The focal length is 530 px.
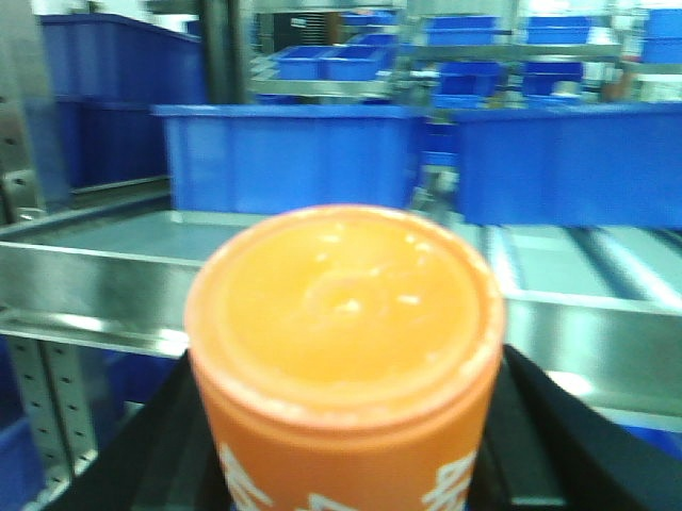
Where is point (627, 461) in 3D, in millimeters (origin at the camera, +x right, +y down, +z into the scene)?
(37, 29, 69)

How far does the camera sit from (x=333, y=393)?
0.226 ft

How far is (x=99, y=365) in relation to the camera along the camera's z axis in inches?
31.23

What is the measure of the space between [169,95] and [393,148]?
58.2cm

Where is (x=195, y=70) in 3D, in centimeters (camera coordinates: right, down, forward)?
(-29.8, -34.5, 109.0)

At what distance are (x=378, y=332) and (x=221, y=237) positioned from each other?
0.607m

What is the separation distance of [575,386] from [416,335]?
0.397 m

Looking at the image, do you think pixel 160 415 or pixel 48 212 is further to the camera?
pixel 48 212

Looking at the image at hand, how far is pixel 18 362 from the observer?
2.463 ft

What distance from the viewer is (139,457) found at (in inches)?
3.08

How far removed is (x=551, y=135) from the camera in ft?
2.406

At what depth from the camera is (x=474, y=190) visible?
2.590 feet

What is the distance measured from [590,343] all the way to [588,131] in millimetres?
405

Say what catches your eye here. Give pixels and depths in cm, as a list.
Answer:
- orange capacitor (343,320): 7.8 cm
- steel shelf (97,281): 51.1 cm

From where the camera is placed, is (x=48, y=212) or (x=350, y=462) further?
(x=48, y=212)

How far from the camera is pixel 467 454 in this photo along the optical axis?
7.8cm

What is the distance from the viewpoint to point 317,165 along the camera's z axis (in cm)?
70.9

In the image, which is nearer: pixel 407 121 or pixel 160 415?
pixel 160 415
